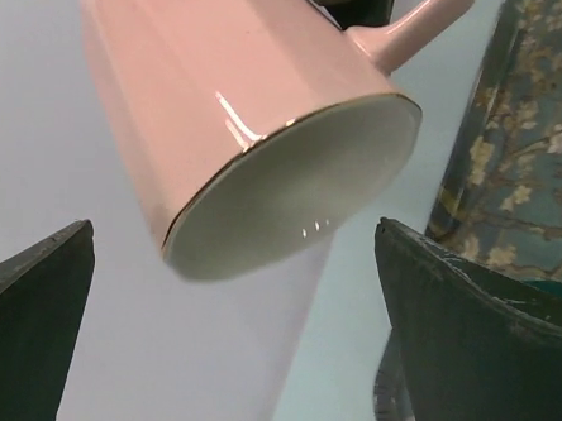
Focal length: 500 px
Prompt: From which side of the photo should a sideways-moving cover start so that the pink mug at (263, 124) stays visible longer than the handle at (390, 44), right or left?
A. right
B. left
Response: A

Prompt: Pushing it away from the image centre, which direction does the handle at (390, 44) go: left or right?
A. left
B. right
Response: B

